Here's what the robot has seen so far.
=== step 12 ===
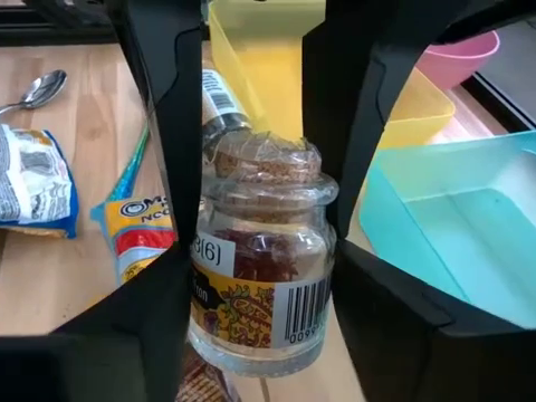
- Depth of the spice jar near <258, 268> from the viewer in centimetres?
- Estimated at 8.7 centimetres.
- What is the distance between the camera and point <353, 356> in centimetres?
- Close to 9.8 centimetres.
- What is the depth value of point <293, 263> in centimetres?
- I'd say 8.8 centimetres.
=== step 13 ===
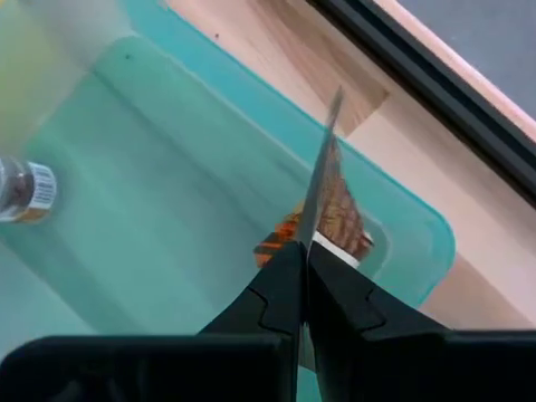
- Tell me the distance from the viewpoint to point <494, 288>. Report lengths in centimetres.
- Point <494, 288> sits about 21.8 centimetres away.
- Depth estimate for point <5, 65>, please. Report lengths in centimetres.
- Somewhere near 25.9 centimetres.
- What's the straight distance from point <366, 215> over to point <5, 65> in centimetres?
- I get 27.3 centimetres.
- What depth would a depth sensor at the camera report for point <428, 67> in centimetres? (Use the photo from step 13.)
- Roughly 21.8 centimetres.
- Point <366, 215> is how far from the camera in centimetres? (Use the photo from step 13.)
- 22.6 centimetres.
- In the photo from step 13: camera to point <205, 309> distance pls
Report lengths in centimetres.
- It's about 22.9 centimetres away.
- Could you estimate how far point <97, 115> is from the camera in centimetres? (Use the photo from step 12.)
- Approximately 37.3 centimetres.
